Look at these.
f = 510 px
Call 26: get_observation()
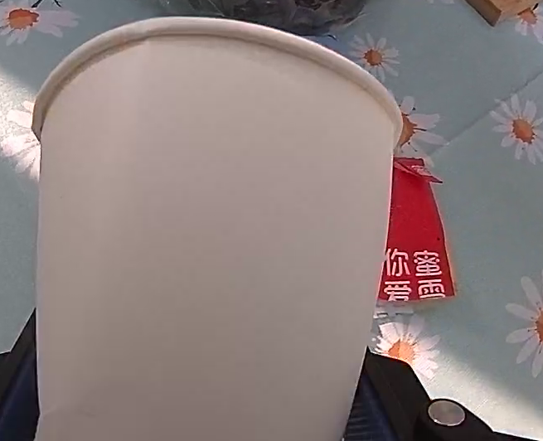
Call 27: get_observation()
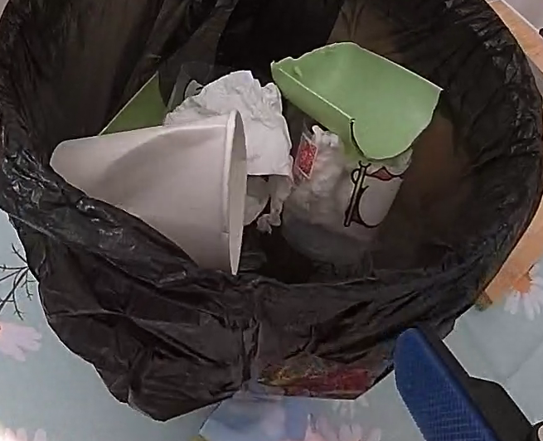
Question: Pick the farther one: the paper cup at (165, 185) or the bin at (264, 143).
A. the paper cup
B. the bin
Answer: B

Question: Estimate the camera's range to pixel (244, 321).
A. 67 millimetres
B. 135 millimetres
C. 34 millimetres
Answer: B

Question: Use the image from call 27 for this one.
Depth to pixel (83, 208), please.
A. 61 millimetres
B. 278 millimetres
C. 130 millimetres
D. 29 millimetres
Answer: C

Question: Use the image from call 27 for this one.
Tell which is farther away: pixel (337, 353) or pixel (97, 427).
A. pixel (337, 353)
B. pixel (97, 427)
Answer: B

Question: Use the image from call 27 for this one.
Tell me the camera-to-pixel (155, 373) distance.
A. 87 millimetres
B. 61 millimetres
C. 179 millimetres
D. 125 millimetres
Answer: C

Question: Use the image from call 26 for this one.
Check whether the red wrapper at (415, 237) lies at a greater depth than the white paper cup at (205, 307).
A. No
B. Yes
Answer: B

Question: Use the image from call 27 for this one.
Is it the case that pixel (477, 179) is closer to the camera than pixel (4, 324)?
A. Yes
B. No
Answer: A

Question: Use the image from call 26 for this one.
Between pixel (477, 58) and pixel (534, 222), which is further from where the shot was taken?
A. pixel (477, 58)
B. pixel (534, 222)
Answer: A

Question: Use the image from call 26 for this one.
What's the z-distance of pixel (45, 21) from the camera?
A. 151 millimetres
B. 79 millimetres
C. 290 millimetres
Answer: C

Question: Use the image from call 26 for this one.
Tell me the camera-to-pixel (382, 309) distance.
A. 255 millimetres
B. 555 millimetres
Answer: A

